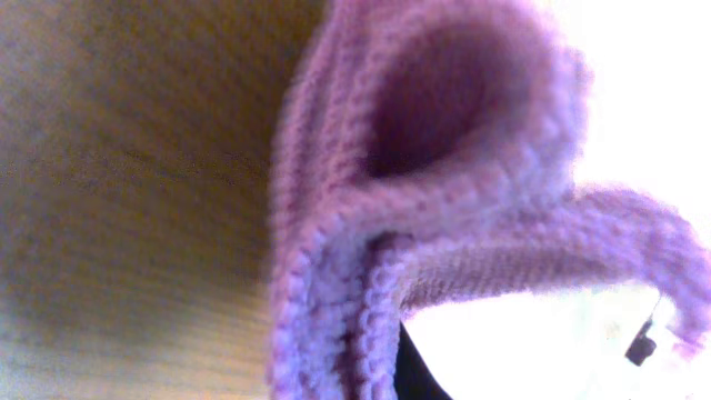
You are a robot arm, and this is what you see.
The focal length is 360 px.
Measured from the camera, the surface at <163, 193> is 0.072 metres away.
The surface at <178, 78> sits 0.065 metres from the camera.
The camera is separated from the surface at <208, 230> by 0.081 metres.
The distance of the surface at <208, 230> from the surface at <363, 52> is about 0.052 metres.
